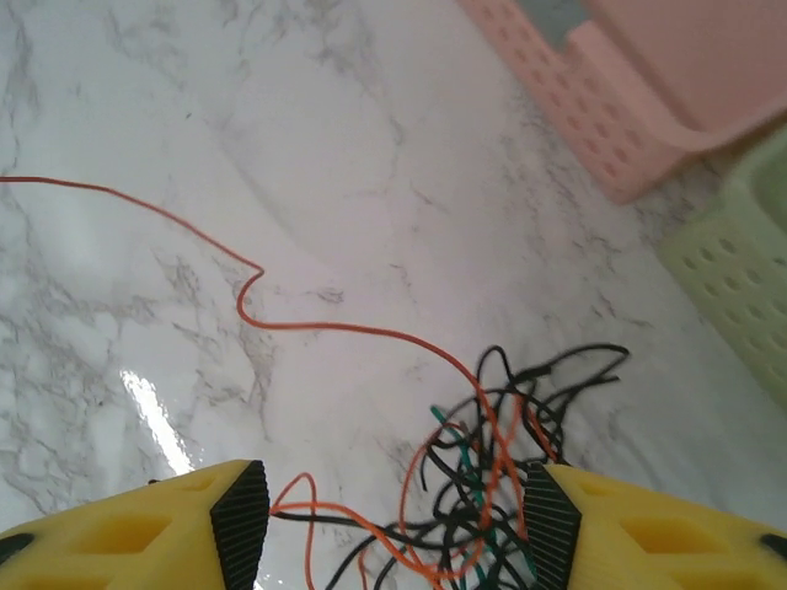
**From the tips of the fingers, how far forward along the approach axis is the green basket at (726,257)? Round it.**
Approximately 11cm

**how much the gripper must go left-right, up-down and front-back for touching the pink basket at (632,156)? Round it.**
10cm right / 4cm up / 14cm forward

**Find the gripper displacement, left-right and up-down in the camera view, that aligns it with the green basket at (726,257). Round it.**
13cm right / 0cm up

